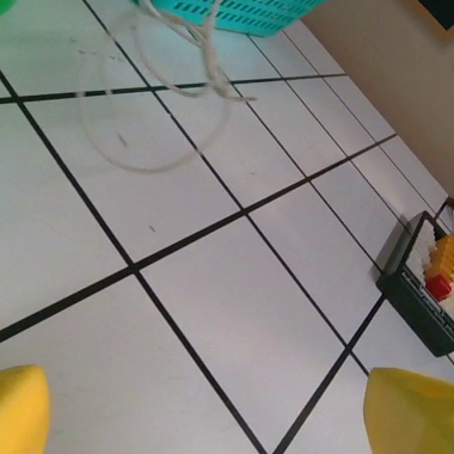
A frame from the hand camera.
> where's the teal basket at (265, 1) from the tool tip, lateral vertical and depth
The move is 5.4 centimeters right, 6.0 centimeters up and 37.8 centimeters forward.
